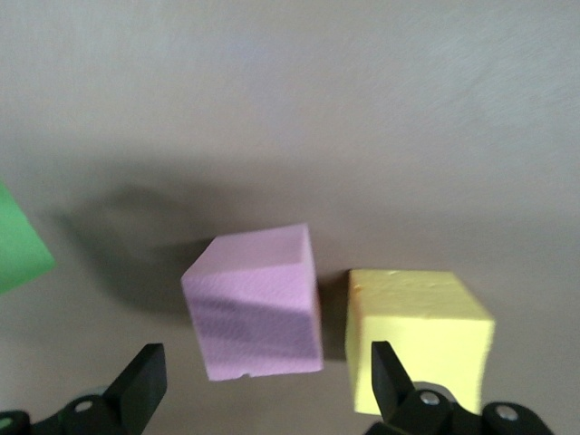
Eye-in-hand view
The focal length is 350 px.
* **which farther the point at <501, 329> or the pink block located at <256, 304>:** the point at <501, 329>
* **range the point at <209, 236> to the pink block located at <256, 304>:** 8.3 centimetres
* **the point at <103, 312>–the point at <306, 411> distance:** 16.5 centimetres
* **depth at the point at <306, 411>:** 25.9 centimetres
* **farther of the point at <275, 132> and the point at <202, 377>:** the point at <202, 377>
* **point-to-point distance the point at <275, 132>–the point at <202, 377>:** 18.5 centimetres
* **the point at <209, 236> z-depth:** 22.7 centimetres
